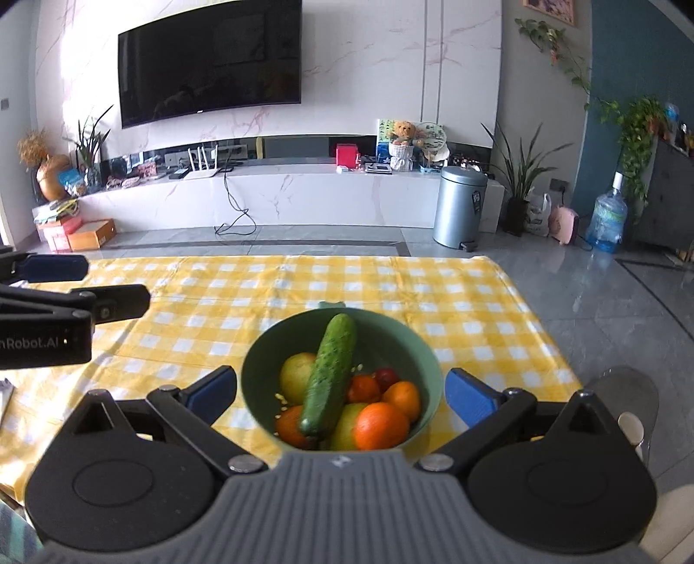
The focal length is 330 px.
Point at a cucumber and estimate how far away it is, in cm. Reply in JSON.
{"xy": [328, 382], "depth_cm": 28.3}
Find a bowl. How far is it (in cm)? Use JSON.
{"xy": [386, 343], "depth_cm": 37.8}
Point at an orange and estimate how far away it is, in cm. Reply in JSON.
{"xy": [381, 425], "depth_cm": 23.4}
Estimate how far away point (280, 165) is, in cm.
183.7
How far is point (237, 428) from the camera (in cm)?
32.7
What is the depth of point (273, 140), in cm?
181.8
